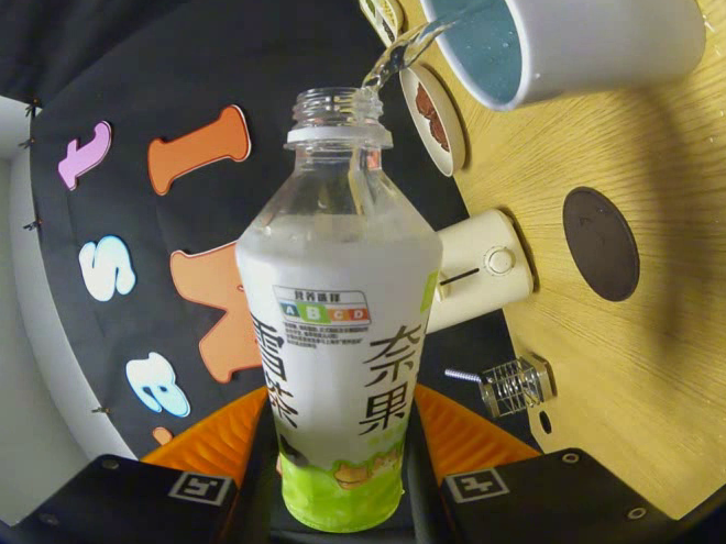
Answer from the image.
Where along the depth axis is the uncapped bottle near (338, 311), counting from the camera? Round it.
I'd estimate 0.08 m.
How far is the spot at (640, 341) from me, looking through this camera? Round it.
The camera is 0.21 m from the spot at (640, 341).
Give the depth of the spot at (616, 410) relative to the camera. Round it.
Looks like 0.26 m.
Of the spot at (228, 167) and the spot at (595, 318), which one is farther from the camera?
Farther: the spot at (228, 167)
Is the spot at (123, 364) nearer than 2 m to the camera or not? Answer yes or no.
Yes
